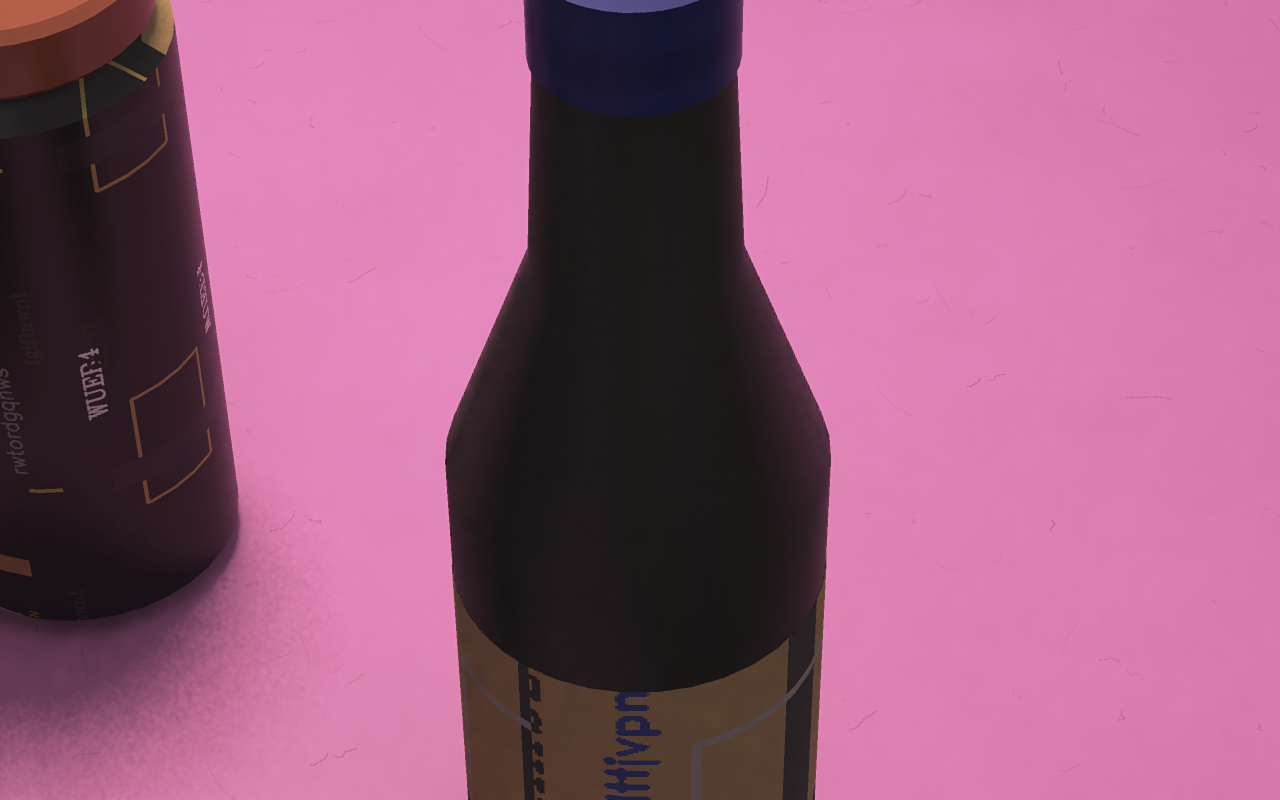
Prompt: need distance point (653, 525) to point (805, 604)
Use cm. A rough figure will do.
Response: 4 cm

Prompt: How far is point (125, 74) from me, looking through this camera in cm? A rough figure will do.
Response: 55 cm

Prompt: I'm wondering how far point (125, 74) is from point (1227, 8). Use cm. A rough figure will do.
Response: 35 cm

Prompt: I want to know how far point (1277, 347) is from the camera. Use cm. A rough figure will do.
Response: 69 cm

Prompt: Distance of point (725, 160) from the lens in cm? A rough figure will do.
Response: 42 cm

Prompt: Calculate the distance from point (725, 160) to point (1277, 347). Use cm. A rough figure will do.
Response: 30 cm

